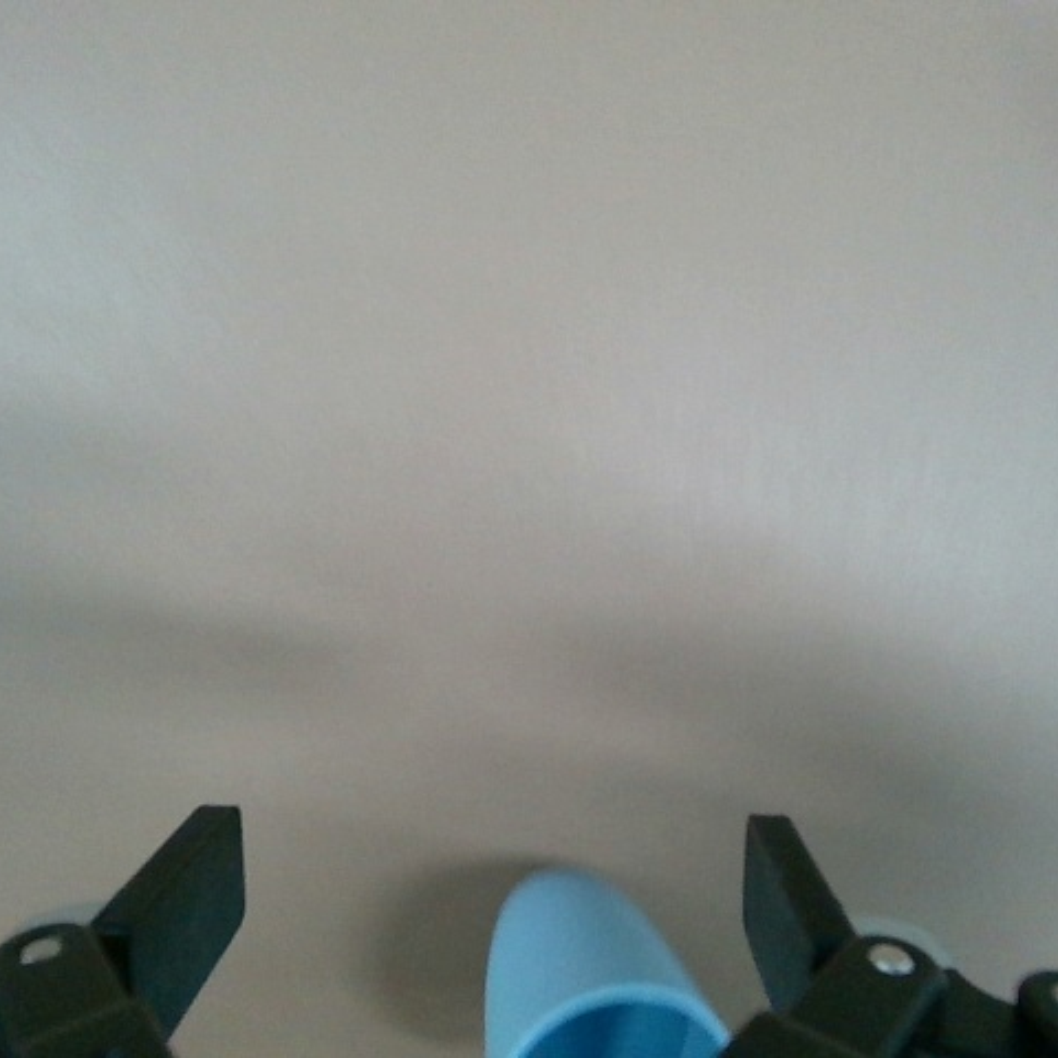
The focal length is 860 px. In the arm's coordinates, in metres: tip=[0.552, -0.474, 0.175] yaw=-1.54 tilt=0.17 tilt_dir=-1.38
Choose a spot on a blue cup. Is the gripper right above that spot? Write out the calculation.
Blue cup: at (583, 981)
Going straight down, the gripper lands at: (451, 670)
Error right in the image ≈ 0.034 m
Error up in the image ≈ -0.082 m
Image right, in the arm's axes = (cos(yaw), sin(yaw)) = (cos(-1.54), sin(-1.54)) = (0.031, -1.000)
Image up, in the arm's axes = (-sin(yaw), cos(yaw)) = (1.000, 0.031)
Move = error right · image right + error up · image up = 0.034 · (0.031, -1.000) + (-0.082) · (1.000, 0.031) = (-0.081, -0.037) m
New position = tip + move = (0.552, -0.474) + (-0.081, -0.037) = (0.471, -0.511) m
Distance to move = √((-0.081)² + (-0.037)²) = 0.089 m
Lined up (within 0.02 m)? 0.089 ≥ 0.02, so no
